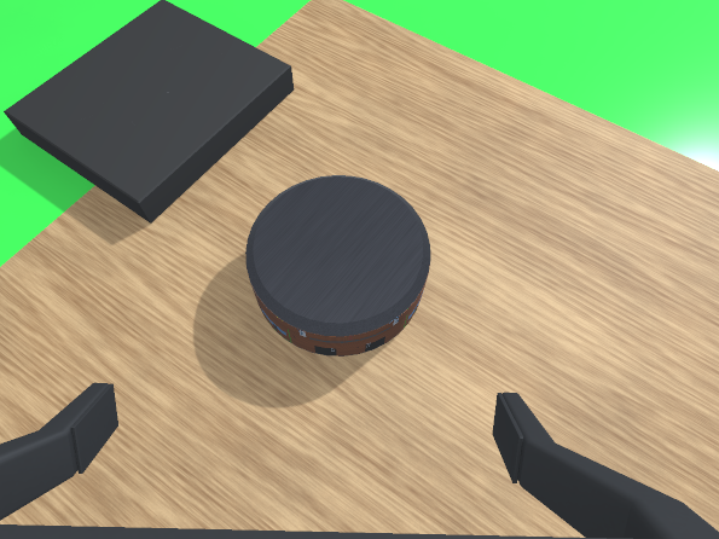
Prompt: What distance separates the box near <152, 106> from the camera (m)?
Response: around 0.291 metres

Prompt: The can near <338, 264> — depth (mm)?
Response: around 229 millimetres

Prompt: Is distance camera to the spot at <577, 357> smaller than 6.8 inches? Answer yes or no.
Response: no

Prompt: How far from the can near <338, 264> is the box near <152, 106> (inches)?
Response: around 6.0 inches

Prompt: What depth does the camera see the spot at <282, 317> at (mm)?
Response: around 220 millimetres

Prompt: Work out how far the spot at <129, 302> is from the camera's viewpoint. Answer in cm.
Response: around 25.6 centimetres

